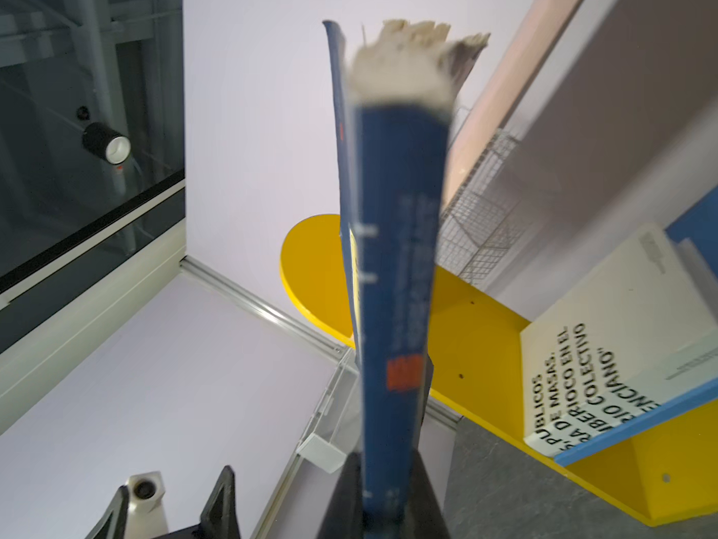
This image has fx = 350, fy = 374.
### Which object has the greater depth, the spot at (x=668, y=214) or the spot at (x=119, y=344)? Answer in a sentence.
Comparing the spot at (x=668, y=214) with the spot at (x=119, y=344), the object at greater depth is the spot at (x=119, y=344).

### Estimate how far from the lens the spot at (x=673, y=451) is. No need to be exact. Answer in a sentence.
The range from the camera to the spot at (x=673, y=451) is 38 cm.

### distance camera the spot at (x=177, y=354)
No need to be exact. Answer in a sentence.
Seen from the camera, the spot at (x=177, y=354) lies at a depth of 92 cm.

### How much distance lies between the spot at (x=267, y=1) and the spot at (x=659, y=478), point to point? No need to be exact. Answer in a sentence.
The segment joining the spot at (x=267, y=1) and the spot at (x=659, y=478) has a length of 84 cm.

### I'm trying to figure out if the spot at (x=659, y=478) or the spot at (x=575, y=193) is closer to the camera. Which? Answer in a sentence.
Comparing how far the spot at (x=659, y=478) and the spot at (x=575, y=193) are from the camera, the nearer is the spot at (x=659, y=478).

### Can you tell how far the spot at (x=267, y=1) is from the camera? No need to be exact. Answer in a sentence.
The estimated depth of the spot at (x=267, y=1) from the camera is 58 cm.

